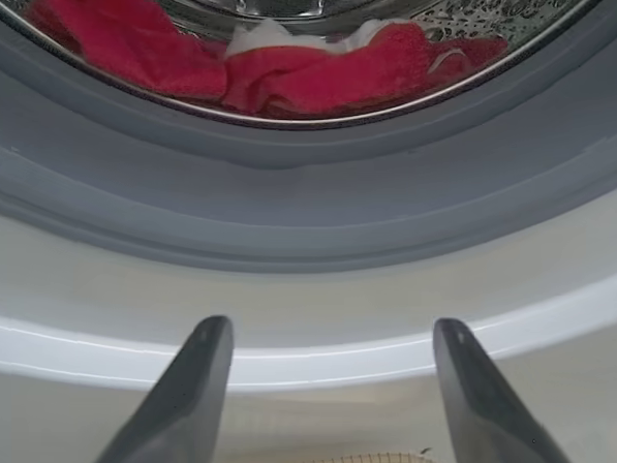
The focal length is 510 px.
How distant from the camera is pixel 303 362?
0.252m

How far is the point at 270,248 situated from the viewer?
0.652 ft

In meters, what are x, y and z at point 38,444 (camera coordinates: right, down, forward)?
(-0.141, 0.112, 0.260)

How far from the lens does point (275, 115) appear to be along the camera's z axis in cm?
21.6

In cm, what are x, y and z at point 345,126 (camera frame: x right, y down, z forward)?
(1.6, -4.2, 21.3)

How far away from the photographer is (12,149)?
0.175m

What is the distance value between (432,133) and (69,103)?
13.9cm

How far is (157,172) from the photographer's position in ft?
0.640

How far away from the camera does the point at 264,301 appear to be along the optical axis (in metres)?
0.226

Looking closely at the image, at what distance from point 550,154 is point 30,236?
7.41 inches

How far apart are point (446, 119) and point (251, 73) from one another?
84 millimetres

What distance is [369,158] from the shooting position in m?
0.204

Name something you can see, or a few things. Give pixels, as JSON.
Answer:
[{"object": "clothes", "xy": [301, 78]}]

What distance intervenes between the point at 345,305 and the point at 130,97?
0.128m

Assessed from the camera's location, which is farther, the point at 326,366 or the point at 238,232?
the point at 326,366

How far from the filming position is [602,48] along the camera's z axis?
0.159m

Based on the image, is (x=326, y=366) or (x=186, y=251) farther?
(x=326, y=366)
